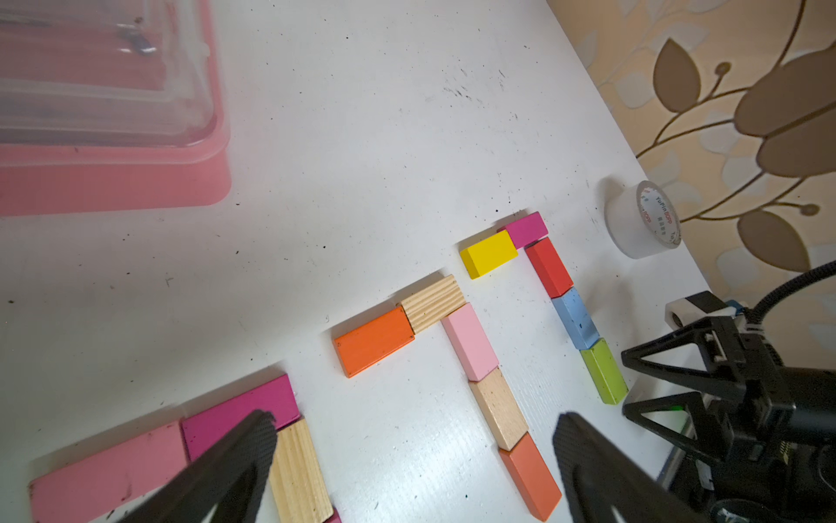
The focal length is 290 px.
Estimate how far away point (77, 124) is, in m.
0.132
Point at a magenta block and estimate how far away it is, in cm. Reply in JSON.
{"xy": [271, 398], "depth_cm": 19.0}
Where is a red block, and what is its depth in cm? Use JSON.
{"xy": [555, 278], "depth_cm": 33.0}
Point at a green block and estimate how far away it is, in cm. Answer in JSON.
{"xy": [599, 360], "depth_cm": 32.5}
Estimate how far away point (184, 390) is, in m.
0.186
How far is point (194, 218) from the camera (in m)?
0.215
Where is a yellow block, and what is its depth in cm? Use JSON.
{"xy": [494, 251], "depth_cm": 30.3}
